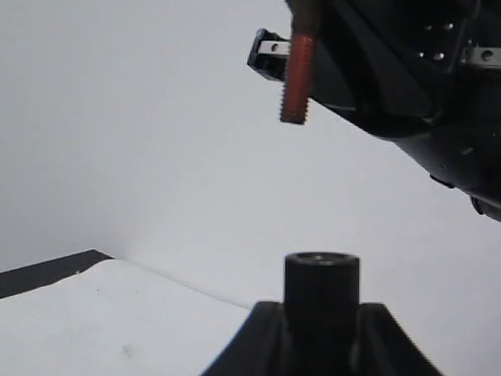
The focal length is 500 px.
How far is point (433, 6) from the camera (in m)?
0.192
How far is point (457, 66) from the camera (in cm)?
19.2
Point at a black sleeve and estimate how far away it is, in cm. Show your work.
Pixel: (320, 327)
Endpoints: (289, 333), (355, 335)
Apparent size = sqrt((355 - 289)^2 + (335 - 333)^2) = 66 px
Actual size: about 1.4 cm
Depth = focal length * actual size / apparent size = 500 * 1.4 / 66 = 10.6 cm
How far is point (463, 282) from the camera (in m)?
0.659
